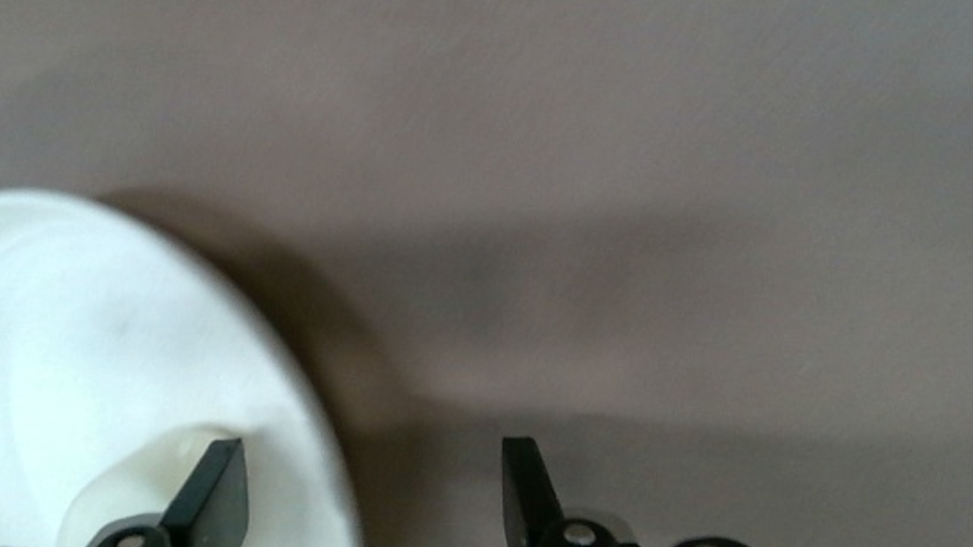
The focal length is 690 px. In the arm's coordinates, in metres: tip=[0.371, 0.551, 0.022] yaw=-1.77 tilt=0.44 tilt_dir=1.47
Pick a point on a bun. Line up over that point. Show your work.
Bun: pixel (113, 492)
Going straight down, the gripper lands at: (417, 424)
Gap right in the image ~ -0.070 m
Gap up in the image ~ -0.014 m
Image right, in the arm's axes = (cos(yaw), sin(yaw)) = (cos(-1.77), sin(-1.77)) = (-0.198, -0.980)
Image up, in the arm's axes = (-sin(yaw), cos(yaw)) = (0.980, -0.198)
Move = gap right * image right + gap up * image up = -0.070 * (-0.198, -0.980) + (-0.014) * (0.980, -0.198) = (0.000, 0.071) m
Target = tip + move = (0.371, 0.551) + (0.000, 0.071) = (0.371, 0.622) m
Length of the move = sqrt(0.000**2 + 0.071**2) = 0.071 m
Lined up to begin with (within 0.02 m)? 0.071 >= 0.02, so no
